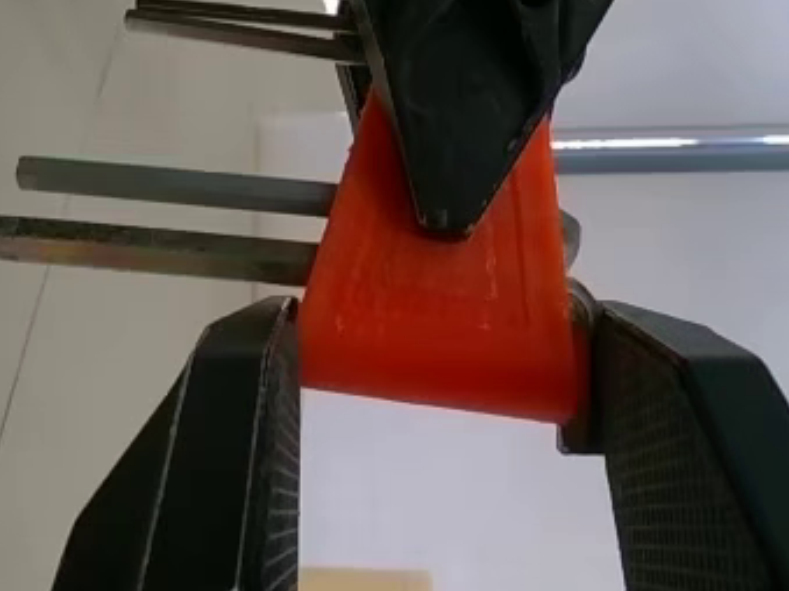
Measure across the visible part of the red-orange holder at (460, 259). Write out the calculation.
Actual size ≈ 2.7 cm
Endpoints: (325, 238), (566, 277)
Apparent size = √((566 - 325)² + (277 - 238)²) = 244 px
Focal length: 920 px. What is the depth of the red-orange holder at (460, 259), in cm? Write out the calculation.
Distance from the camera = focal length × actual size / apparent size = 920 × 2.7 / 244 = 10.2 cm
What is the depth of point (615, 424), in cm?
8.9
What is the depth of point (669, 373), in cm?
7.7
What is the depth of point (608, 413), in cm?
9.1
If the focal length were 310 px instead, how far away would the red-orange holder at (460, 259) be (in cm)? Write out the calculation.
Distance from the camera = focal length × actual size / apparent size = 310 × 2.7 / 244 = 3.4 cm
